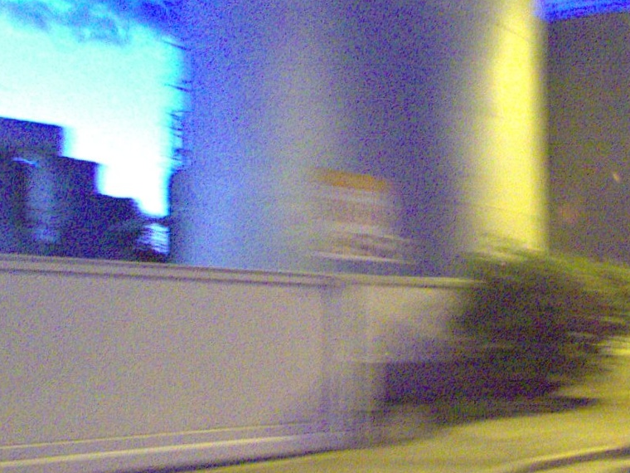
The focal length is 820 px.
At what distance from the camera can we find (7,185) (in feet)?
81.1

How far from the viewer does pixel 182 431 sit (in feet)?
27.1

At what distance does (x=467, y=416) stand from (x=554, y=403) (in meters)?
1.81

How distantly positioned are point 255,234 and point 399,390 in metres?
3.85

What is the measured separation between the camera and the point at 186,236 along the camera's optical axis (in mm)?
15052

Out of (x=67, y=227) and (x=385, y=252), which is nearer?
(x=385, y=252)

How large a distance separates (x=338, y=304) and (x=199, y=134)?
6231mm

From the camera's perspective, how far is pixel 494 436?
8.86 metres

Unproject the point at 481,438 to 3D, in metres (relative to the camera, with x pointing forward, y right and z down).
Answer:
(8.81, 1.83, 2.14)

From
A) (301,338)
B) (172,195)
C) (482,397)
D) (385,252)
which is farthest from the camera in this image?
(172,195)

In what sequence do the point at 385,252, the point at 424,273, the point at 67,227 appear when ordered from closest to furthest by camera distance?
the point at 385,252 → the point at 424,273 → the point at 67,227

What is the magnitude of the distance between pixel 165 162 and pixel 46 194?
7548mm

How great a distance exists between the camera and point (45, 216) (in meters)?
24.2

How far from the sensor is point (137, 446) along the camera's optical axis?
26.2ft

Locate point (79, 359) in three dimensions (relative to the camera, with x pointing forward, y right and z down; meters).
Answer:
(7.78, -2.12, 1.09)

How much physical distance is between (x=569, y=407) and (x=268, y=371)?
4701 mm

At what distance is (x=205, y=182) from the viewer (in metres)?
14.4

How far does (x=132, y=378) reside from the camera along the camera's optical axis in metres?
8.04

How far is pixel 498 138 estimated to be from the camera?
13850 millimetres

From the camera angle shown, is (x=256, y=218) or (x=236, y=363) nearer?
(x=236, y=363)

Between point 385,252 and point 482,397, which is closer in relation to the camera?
point 482,397

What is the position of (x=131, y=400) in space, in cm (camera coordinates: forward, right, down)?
(802, -172, 151)

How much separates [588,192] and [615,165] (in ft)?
2.53
